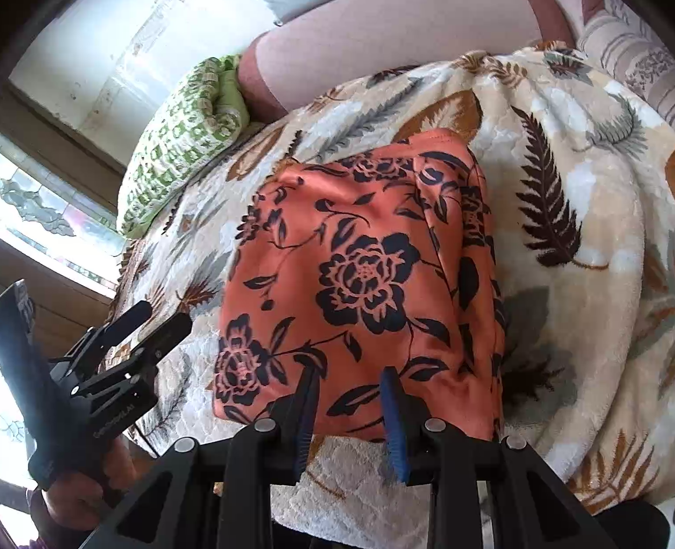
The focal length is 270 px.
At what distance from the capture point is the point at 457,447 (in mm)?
59

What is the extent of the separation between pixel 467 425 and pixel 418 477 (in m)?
0.055

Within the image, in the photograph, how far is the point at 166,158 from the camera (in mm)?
519

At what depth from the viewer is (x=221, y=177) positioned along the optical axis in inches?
20.58

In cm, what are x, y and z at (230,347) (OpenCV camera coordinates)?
(-8.6, 5.6, 19.8)

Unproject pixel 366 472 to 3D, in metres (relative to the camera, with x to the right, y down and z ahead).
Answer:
(0.020, 0.141, 0.157)

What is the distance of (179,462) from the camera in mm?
53

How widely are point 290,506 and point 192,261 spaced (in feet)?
1.296

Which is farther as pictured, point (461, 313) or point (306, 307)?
point (306, 307)

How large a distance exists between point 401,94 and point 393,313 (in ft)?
1.233

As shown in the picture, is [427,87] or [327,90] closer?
[427,87]

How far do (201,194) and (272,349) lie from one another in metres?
0.504

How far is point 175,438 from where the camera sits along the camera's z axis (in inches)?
10.34

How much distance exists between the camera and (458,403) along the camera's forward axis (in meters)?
0.107

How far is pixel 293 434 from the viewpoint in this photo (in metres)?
0.072

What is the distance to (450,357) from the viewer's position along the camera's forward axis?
12.1 cm

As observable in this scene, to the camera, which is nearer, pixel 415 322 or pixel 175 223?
pixel 415 322

